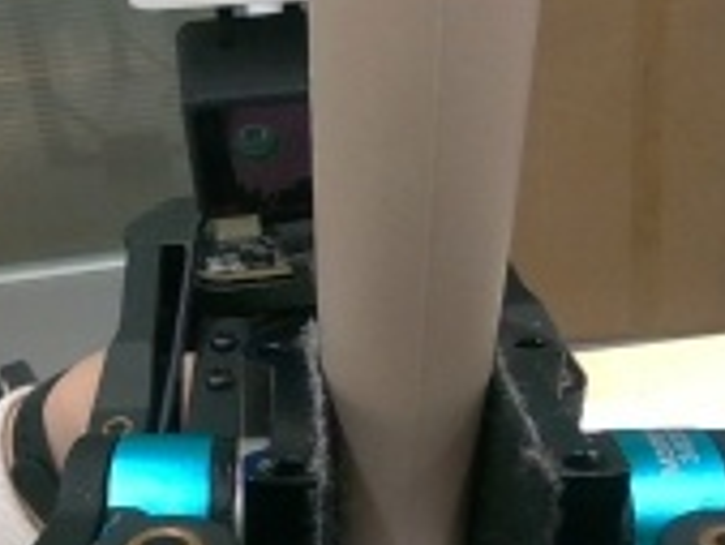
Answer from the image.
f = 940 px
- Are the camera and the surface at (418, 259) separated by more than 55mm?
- yep
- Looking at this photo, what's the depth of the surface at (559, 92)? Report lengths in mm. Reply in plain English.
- The estimated depth of the surface at (559, 92) from the camera is 1692mm.
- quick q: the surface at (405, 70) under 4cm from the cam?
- nope
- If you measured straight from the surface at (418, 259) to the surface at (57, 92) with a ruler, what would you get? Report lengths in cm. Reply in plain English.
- A straight line from the surface at (418, 259) to the surface at (57, 92) would be 261.9cm long.
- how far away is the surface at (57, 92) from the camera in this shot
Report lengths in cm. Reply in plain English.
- From where the picture was taken, the surface at (57, 92) is about 251.6cm away.
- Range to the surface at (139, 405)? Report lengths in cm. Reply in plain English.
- From where the picture was taken, the surface at (139, 405) is about 15.5cm away.
